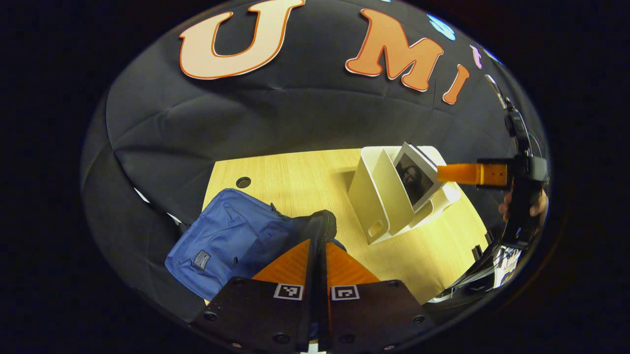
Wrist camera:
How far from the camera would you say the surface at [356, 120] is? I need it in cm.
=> about 54.3 cm
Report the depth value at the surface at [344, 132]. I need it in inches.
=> about 23.4 in
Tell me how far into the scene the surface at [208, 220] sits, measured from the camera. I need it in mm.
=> about 316 mm
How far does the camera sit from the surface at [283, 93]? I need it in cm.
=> about 38.4 cm
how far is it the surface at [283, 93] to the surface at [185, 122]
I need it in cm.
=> about 33.4 cm
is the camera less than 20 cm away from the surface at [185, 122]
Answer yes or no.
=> no
